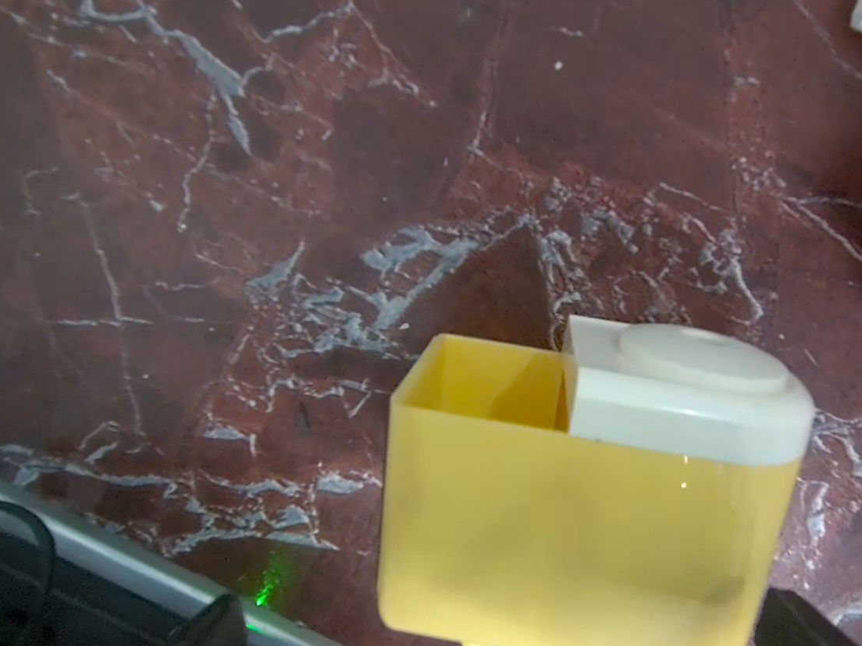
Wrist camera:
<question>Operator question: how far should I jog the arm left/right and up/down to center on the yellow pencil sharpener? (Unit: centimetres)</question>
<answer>Right: 1.6 cm, then up: 1.9 cm</answer>
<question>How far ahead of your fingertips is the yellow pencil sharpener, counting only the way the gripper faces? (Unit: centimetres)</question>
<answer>1.1 cm</answer>
